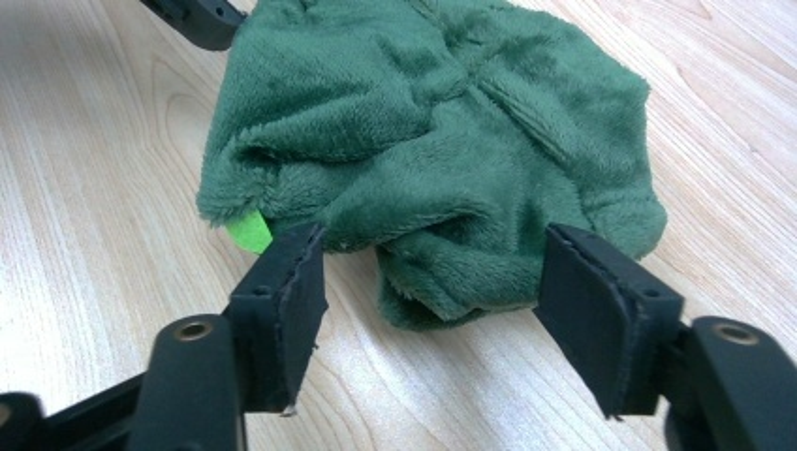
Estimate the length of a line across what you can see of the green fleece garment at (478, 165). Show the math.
Actual size ≈ 14.1 cm
Edge pixels: (203, 165), (647, 165)
Size in pixels = 647 − 203 = 444 px
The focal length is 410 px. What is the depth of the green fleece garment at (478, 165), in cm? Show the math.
Depth = focal length × actual size ÷ size in pixels = 410 × 14.1 ÷ 444 = 13.0 cm
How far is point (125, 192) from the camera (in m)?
0.176
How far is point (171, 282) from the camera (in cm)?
15.9
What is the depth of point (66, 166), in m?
0.181
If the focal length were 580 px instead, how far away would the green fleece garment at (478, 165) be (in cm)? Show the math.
Depth = focal length × actual size ÷ size in pixels = 580 × 14.1 ÷ 444 = 18.4 cm
